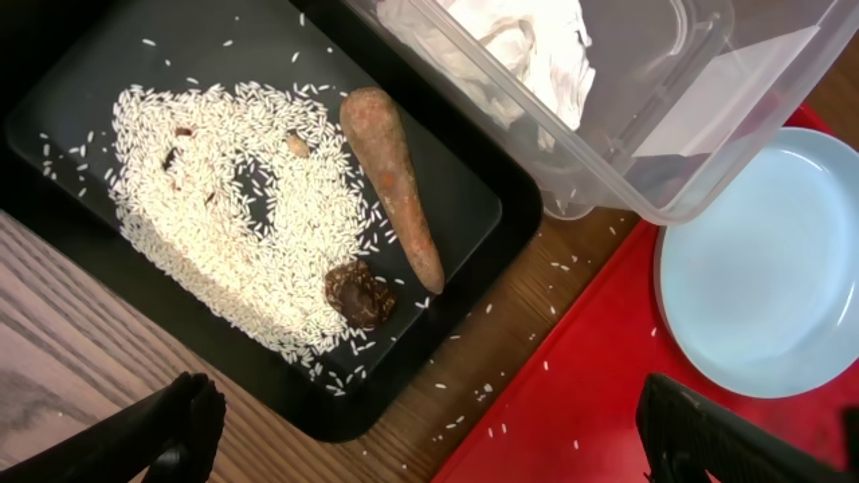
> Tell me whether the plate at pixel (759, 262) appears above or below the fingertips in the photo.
above
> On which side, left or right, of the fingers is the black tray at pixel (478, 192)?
right
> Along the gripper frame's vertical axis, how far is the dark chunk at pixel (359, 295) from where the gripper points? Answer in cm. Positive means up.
-6.2
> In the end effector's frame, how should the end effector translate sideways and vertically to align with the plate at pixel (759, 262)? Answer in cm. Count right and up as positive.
23.6, -7.6
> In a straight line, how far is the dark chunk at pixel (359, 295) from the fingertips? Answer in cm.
15.4
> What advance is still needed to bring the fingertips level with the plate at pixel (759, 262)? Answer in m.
0.202
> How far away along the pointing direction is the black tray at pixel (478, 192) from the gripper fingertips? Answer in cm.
19.2
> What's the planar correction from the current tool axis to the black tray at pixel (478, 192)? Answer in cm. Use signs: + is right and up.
3.1, -2.1
